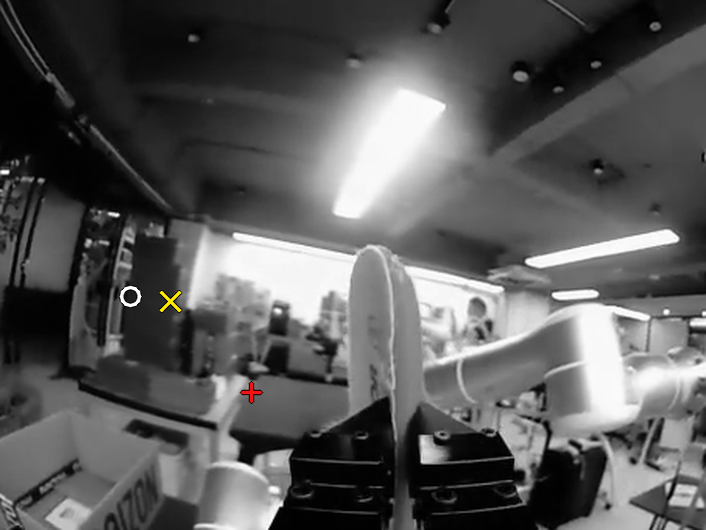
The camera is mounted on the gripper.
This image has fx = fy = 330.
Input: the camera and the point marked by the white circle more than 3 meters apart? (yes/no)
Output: no
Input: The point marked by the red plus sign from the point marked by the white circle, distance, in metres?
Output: 0.92
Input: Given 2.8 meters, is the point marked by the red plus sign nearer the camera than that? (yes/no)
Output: yes
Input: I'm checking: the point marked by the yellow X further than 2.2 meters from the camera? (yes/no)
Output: no
